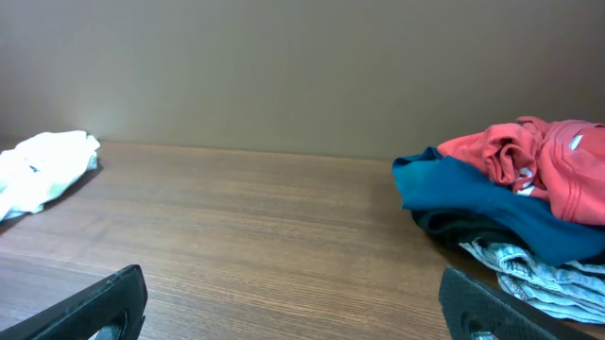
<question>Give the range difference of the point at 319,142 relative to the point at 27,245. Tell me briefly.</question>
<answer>Roughly 22.0 cm.</answer>
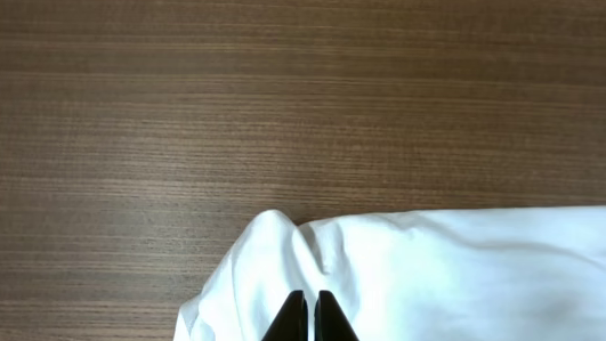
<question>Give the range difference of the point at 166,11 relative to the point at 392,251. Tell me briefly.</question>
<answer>Roughly 5.2 cm.</answer>
